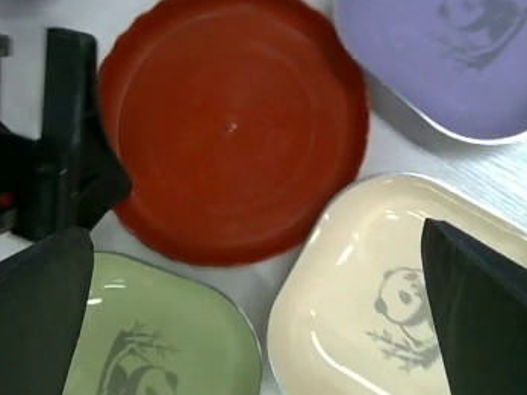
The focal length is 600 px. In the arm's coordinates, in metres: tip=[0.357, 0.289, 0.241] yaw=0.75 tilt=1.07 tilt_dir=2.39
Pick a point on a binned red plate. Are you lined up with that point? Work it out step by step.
Binned red plate: pixel (235, 96)
Spot straight below the gripper: (312, 258)
Gap right in the picture ≈ -0.047 m
Gap up in the picture ≈ 0.101 m
Picture right, in the arm's axes = (cos(yaw), sin(yaw)) = (cos(0.75), sin(0.75)) = (0.732, 0.682)
Picture up, in the arm's axes = (-sin(yaw), cos(yaw)) = (-0.682, 0.732)
Move = gap right · picture right + gap up · picture up = -0.047 · (0.732, 0.682) + 0.101 · (-0.682, 0.732) = (-0.103, 0.042) m
Goal = tip + move = (0.357, 0.289) + (-0.103, 0.042) = (0.254, 0.331) m
Distance to move = √((-0.103)² + 0.042²) = 0.111 m
Lined up (within 0.02 m)? 0.111 ≥ 0.02, so no
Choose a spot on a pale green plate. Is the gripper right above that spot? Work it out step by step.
Pale green plate: pixel (164, 374)
Spot straight below the gripper: (312, 258)
Gap right in the picture ≈ -0.092 m
Gap up in the picture ≈ -0.066 m
Picture right, in the arm's axes = (cos(yaw), sin(yaw)) = (cos(0.75), sin(0.75)) = (0.732, 0.682)
Picture up, in the arm's axes = (-sin(yaw), cos(yaw)) = (-0.682, 0.732)
Move = gap right · picture right + gap up · picture up = -0.092 · (0.732, 0.682) + (-0.066) · (-0.682, 0.732) = (-0.022, -0.111) m
Goal = tip + move = (0.357, 0.289) + (-0.022, -0.111) = (0.335, 0.178) m
Distance to move = √((-0.022)² + (-0.111)²) = 0.113 m
Lined up (within 0.02 m)? 0.113 ≥ 0.02, so no
